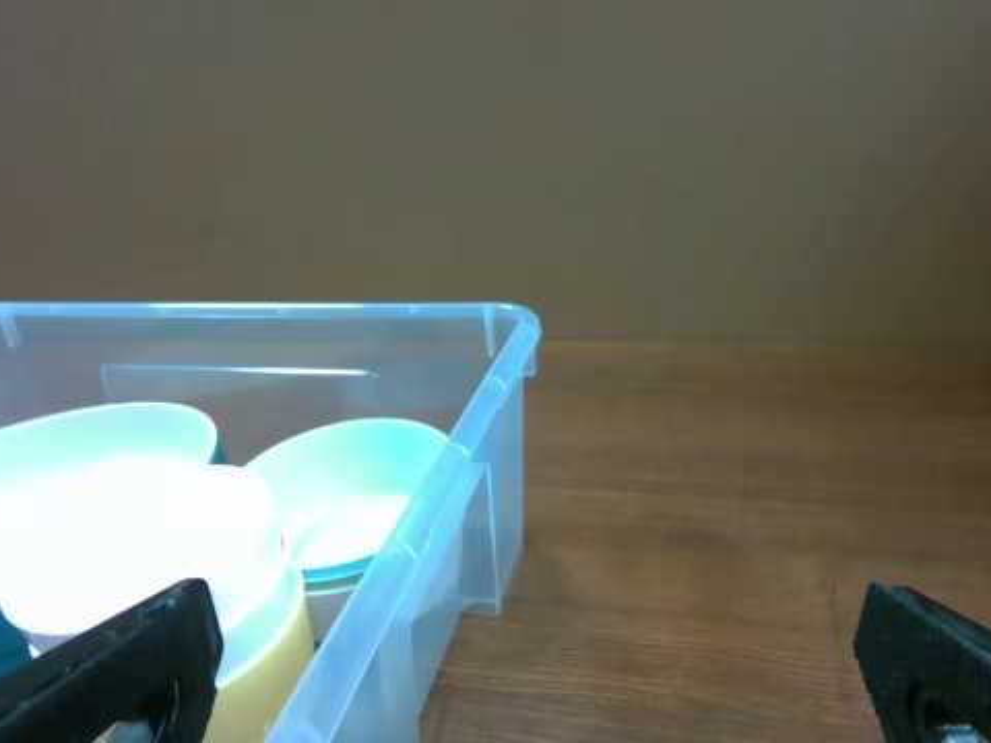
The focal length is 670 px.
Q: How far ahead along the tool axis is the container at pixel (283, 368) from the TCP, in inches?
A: 11.1 inches.
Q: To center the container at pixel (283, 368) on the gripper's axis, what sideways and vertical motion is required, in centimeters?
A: Left 16.0 centimeters, then down 9.0 centimeters.
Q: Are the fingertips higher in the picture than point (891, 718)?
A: Yes.
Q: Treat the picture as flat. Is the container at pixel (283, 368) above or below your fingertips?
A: Above.
